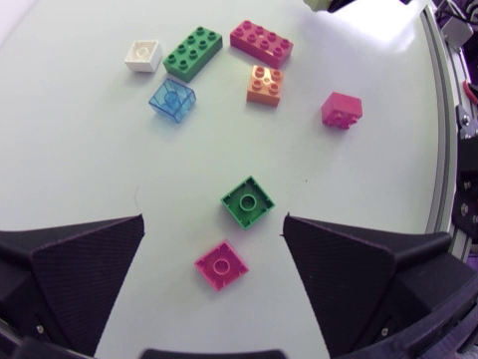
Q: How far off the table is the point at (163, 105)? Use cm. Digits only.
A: 2
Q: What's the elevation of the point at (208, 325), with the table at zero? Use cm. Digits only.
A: 0
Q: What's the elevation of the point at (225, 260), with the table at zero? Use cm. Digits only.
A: 2
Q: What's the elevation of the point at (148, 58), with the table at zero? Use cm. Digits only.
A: 2
